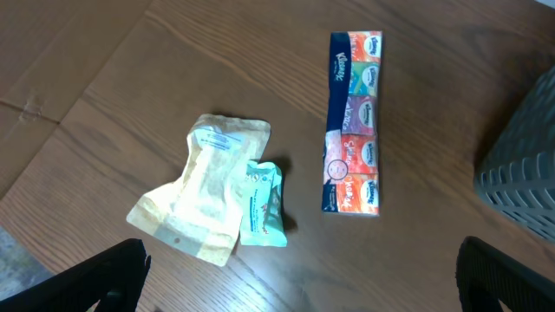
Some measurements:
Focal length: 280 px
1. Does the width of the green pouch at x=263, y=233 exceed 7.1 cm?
nope
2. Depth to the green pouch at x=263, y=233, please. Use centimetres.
39.0 cm
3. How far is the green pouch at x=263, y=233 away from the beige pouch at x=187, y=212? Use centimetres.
12.1 cm
